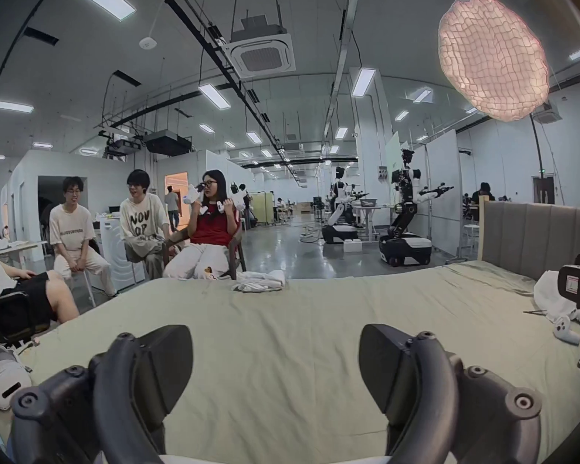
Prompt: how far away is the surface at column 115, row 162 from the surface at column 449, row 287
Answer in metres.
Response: 8.75 m

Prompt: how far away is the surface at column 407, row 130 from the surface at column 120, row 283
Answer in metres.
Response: 9.06 m

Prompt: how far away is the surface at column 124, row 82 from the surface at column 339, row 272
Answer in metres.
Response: 7.71 m

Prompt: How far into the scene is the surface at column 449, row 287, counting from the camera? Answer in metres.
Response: 0.71 m

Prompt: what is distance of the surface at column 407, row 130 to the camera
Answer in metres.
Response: 6.52 m

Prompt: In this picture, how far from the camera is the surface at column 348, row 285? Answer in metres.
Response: 0.89 m

